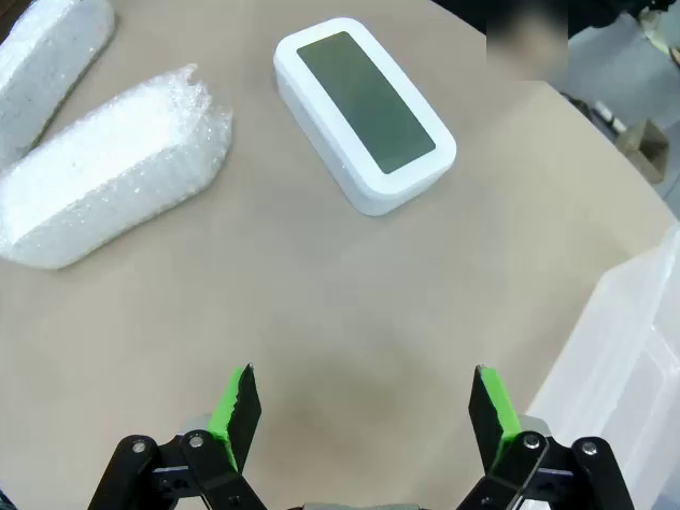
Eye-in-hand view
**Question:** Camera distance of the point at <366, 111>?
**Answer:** 230 millimeters

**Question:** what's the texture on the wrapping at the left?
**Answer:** bubbly, like bubble wrap

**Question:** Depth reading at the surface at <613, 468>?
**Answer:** 69 millimeters

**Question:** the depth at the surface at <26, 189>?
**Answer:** 167 millimeters

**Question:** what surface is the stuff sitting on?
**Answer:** a plain tan tabletop

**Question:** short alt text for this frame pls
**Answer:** Open gripper facing a white device with a blank screen

